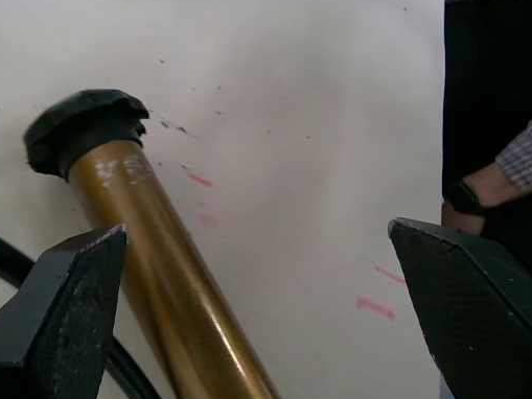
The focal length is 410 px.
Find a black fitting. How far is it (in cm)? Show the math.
Pixel: (91, 118)
Endpoints: (27, 156), (142, 103)
Size in the image = √((142 − 27)² + (156 − 103)²) = 127 px
True size ≈ 4.4 cm
Distance from the camera = focal length × true size ÷ size in the image = 410 × 4.4 ÷ 127 = 14.2 cm
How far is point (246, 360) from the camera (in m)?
0.12
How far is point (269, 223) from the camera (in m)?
0.18
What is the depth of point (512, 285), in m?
0.07
